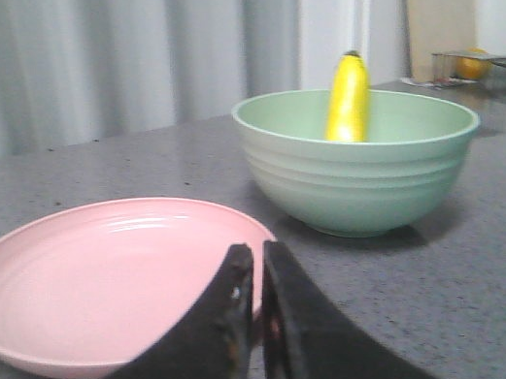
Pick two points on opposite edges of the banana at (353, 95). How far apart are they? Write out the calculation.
Actual size ~ 3.9 cm
Edge pixels: (330, 94), (368, 97)
Size in the image = sqrt((368 - 330)**2 + (97 - 94)**2) = 38 px
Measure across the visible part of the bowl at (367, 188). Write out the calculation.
Actual size ~ 15.6 cm
Edge pixels: (249, 163), (462, 163)
Size in the image = 462 - 249 = 213 px
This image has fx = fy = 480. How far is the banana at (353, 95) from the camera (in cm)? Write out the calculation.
Distance = focal length * actual size / size in the image = 480 * 3.9 / 38 = 49.3 cm
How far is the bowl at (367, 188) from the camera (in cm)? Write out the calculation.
Distance = focal length * actual size / size in the image = 480 * 15.6 / 213 = 35.2 cm
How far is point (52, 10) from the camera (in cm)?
64.6
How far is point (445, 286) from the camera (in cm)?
32.8
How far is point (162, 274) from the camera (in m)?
0.336
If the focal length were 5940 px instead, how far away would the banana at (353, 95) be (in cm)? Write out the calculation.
Distance = focal length * actual size / size in the image = 5940 * 3.9 / 38 = 609.6 cm
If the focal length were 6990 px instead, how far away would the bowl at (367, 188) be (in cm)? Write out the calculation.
Distance = focal length * actual size / size in the image = 6990 * 15.6 / 213 = 511.9 cm
